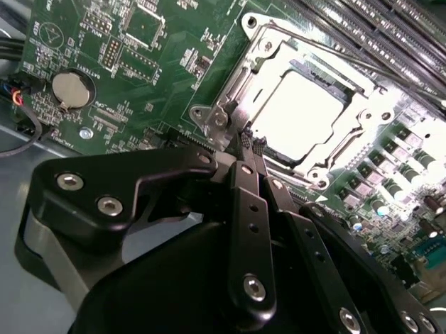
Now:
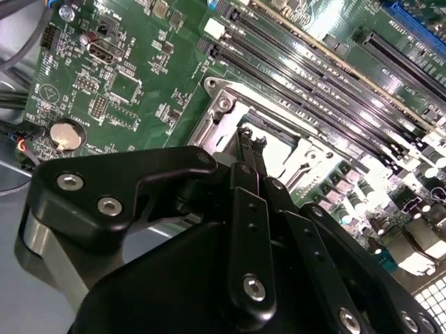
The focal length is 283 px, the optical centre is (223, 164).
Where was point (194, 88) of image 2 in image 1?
[229, 28]
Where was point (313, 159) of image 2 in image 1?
[367, 120]
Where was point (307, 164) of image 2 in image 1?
[360, 127]
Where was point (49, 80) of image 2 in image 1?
[51, 17]
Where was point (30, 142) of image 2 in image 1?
[27, 97]
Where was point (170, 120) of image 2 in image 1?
[197, 70]
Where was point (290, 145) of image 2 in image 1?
[341, 101]
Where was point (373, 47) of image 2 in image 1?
out of view
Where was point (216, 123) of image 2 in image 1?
[254, 73]
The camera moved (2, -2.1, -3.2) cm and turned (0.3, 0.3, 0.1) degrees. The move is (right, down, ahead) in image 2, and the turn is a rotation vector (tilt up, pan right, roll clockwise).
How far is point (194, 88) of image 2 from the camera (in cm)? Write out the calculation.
Match in image 1: (229, 28)
Lens distortion: small
Without the rotation = (229, 28) rotated by (-0.3, -0.3, -0.1) degrees = (227, 30)
Parallax in y = 30 - 88 = -58 px
Pixels from centre = 30 - 164 = -134 px
Depth = (focal length * move down - pixels from centre * move ahead) / parallax = (283 * (-2.1) - (-134) * (-3.2)) / (-58) = (-594.3 - 428.8) / (-58) = -1023.1 / (-58) = 17.6 cm
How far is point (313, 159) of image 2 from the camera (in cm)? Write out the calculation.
Match in image 1: (367, 120)
Lens distortion: small
Without the rotation = (367, 120) rotated by (-0.3, -0.3, -0.1) degrees = (365, 121)
Parallax in x = 365 - 313 = 52 px
Pixels from centre = 365 - 223 = 142 px
Depth = (focal length * move right - pixels from centre * move ahead) / parallax = (283 * 2 - 142 * (-3.2)) / 52 = (566 - (-454.4)) / 52 = 1020.4 / 52 = 19.6 cm
